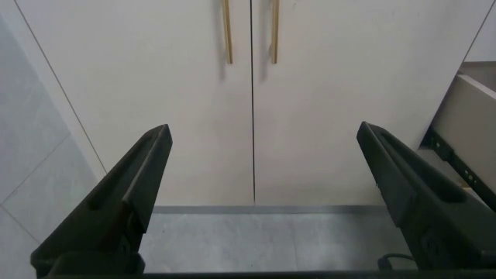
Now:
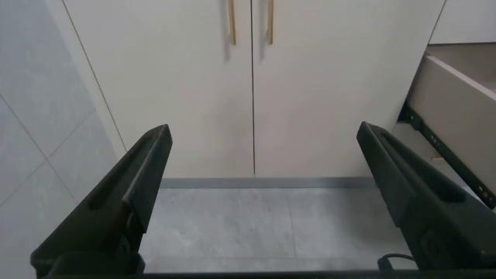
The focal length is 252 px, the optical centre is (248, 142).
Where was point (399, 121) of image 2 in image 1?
[422, 146]
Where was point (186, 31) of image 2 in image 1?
[172, 47]
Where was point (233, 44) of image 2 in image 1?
[229, 62]
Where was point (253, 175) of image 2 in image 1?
[252, 202]
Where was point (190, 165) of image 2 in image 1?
[181, 193]
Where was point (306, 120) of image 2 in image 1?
[314, 146]
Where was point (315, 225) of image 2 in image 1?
[323, 260]
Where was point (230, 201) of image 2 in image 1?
[227, 230]
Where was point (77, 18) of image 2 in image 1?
[40, 32]
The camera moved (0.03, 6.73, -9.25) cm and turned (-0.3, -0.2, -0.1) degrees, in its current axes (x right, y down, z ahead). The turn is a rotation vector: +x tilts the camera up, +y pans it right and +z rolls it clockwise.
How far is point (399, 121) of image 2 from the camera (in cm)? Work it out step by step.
Match in image 1: (422, 146)
Lens distortion: small
Corrected for the turn = (422, 146) rotated by (0.3, 0.2, 0.1) degrees = (423, 145)
Disparity in x = 423 - 399 = 24 px
Pixels from centre = 423 - 248 = 175 px
Depth = (focal length * move right - pixels from centre * move ahead) / disparity = (252 * 0.03 - 175 * (-9.25)) / 24 = (7.56 - (-1618.75)) / 24 = 1626.31 / 24 = 67.8 cm
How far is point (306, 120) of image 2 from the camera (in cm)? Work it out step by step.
Match in image 1: (314, 146)
Lens distortion: small
Corrected for the turn = (314, 146) rotated by (0.3, 0.2, 0.1) degrees = (315, 145)
Disparity in y = 145 - 120 = 25 px
Pixels from centre = 145 - 142 = 3 px
Depth = (focal length * move down - pixels from centre * move ahead) / disparity = (252 * 6.73 - 3 * (-9.25)) / 25 = (1695.96 - (-27.75)) / 25 = 1723.71 / 25 = 68.9 cm
